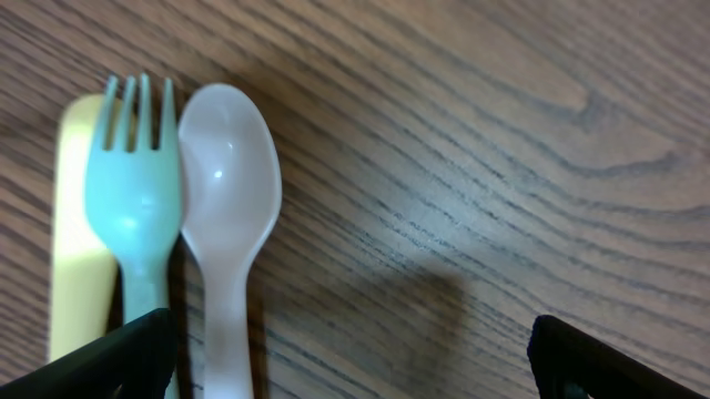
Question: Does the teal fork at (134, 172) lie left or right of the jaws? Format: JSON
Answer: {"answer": "left"}

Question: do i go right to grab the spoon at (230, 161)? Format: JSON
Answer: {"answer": false}

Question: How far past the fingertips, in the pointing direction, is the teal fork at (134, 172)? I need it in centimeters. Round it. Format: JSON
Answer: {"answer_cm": 2}

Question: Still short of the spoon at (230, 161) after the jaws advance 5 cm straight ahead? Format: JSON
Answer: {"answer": false}

